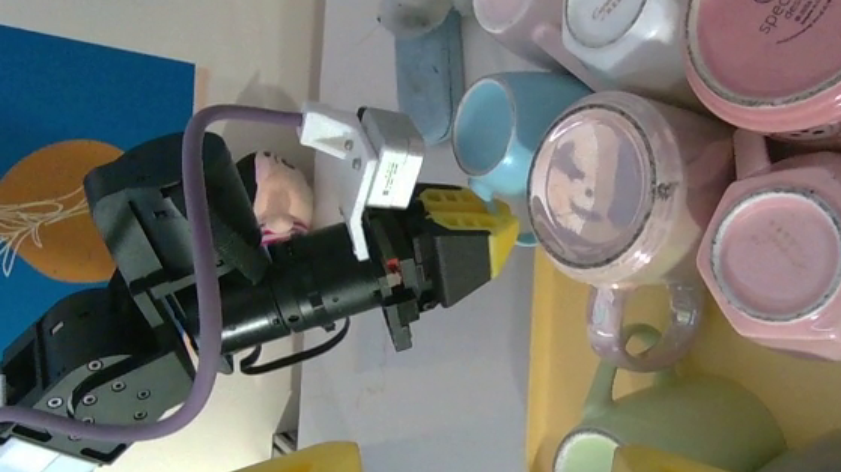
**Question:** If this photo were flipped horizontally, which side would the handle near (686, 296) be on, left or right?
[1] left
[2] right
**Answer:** [1]

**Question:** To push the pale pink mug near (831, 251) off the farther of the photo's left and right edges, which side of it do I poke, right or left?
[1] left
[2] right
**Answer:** [2]

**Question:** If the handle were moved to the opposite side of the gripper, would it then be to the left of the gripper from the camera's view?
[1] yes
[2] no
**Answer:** [1]

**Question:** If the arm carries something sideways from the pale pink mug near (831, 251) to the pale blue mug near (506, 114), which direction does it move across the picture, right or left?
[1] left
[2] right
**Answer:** [1]

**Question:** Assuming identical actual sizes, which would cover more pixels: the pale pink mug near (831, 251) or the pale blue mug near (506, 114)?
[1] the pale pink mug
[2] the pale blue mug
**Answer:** [1]

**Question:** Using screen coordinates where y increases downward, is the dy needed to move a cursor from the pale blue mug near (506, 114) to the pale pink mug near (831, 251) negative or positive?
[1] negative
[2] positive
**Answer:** [2]

